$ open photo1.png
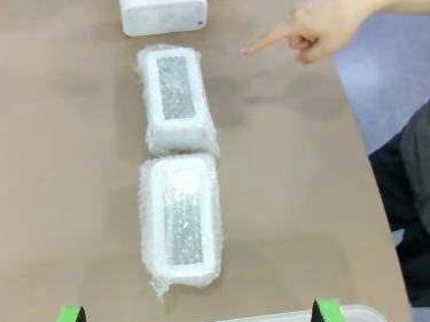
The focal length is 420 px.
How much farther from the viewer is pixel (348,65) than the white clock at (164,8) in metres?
1.318 m

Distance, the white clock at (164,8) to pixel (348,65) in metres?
1.521 m

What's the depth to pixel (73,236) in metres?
0.501 m

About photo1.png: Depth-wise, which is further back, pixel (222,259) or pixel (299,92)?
Pixel (299,92)

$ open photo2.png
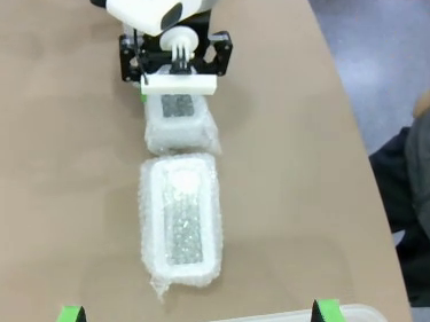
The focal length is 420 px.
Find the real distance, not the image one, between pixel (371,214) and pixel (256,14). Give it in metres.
0.400 m

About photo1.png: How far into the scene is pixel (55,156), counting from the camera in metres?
0.554 m

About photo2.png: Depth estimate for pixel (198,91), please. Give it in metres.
0.419 m

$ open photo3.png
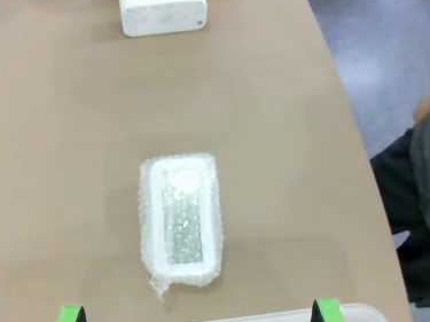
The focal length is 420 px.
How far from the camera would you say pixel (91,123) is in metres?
0.584 m

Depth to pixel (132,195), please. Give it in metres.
0.535 m

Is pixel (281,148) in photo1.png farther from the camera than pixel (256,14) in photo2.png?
No

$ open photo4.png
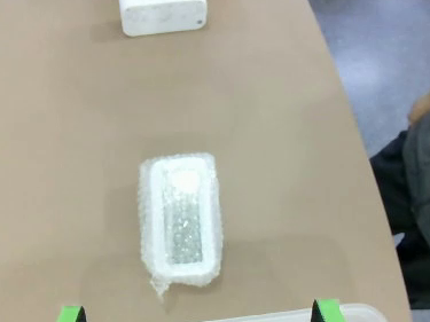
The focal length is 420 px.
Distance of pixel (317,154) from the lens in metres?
0.585 m

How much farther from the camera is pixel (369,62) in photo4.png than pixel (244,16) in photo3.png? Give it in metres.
1.258 m

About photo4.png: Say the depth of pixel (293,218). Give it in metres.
0.535 m

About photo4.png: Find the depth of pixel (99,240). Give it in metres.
0.502 m

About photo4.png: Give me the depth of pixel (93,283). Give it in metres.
0.475 m

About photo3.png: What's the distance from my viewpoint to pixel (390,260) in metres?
0.516 m

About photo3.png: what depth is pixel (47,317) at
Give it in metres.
0.449 m

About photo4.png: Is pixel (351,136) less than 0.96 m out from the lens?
Yes

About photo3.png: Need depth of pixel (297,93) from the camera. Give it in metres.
0.636 m

